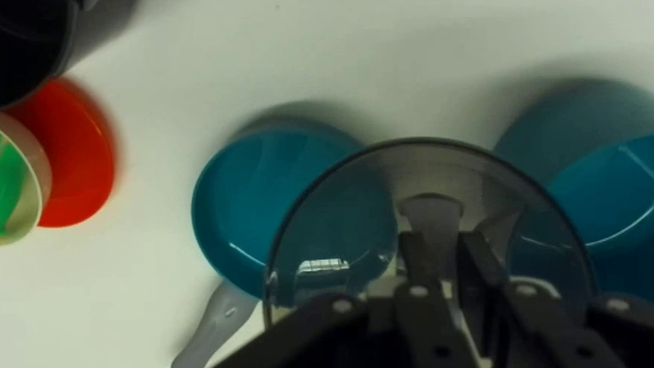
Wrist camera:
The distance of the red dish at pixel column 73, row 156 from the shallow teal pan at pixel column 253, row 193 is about 10.3 cm.
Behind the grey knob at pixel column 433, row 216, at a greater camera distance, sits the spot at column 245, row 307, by 15.9 cm.
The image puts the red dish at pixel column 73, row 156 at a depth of 31.2 cm.
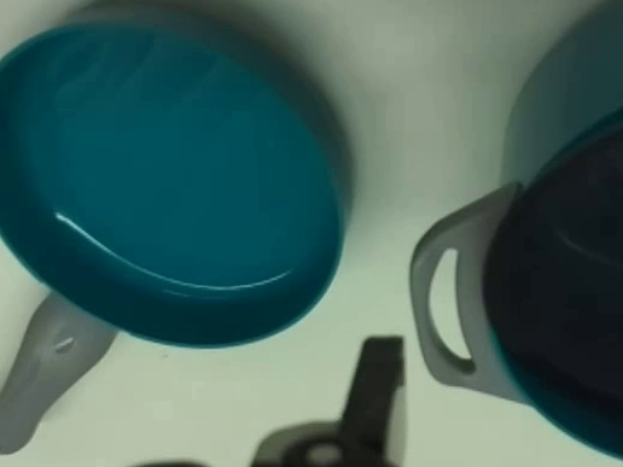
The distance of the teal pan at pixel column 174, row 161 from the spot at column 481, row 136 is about 10.1 cm.
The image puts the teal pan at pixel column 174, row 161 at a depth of 30.3 cm.
